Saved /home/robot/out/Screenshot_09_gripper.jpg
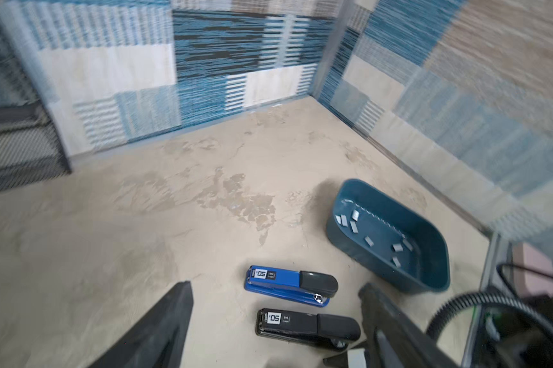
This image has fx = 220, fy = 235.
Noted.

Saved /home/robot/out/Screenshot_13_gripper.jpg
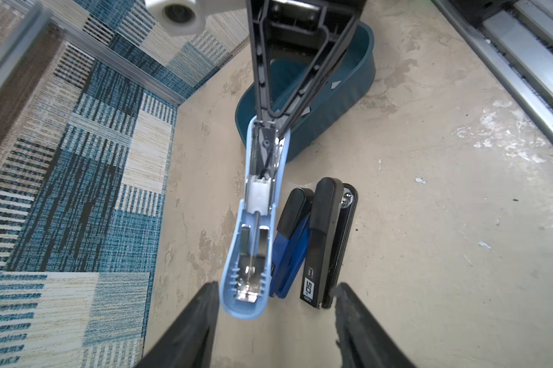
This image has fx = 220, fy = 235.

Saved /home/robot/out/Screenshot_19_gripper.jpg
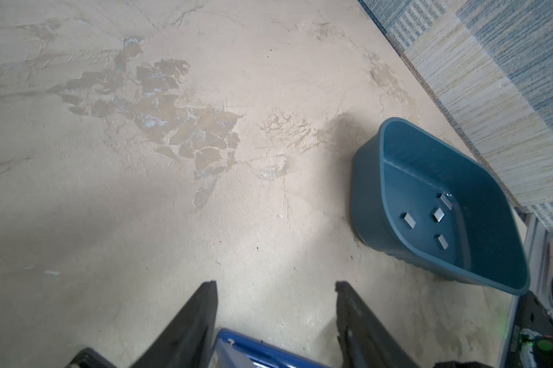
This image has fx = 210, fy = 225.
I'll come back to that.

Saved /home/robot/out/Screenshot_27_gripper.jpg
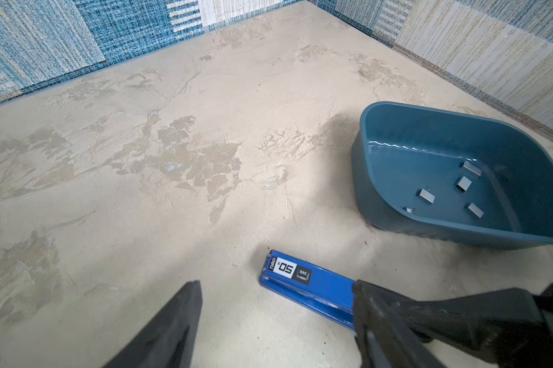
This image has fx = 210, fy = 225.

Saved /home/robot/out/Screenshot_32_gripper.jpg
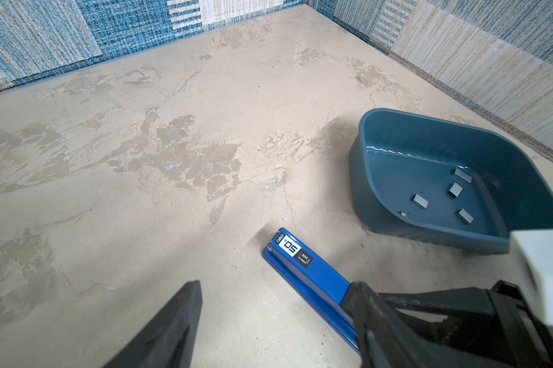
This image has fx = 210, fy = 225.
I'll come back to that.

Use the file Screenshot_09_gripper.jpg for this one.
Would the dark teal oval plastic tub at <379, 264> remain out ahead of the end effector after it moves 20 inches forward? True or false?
False
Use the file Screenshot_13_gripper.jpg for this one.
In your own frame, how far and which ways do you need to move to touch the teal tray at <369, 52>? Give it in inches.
right 5.0, up 3.6, forward 10.0
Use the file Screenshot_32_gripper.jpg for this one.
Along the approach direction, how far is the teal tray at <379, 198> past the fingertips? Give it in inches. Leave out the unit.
4.9
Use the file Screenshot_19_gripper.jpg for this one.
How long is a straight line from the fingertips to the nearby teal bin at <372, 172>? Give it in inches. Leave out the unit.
7.6
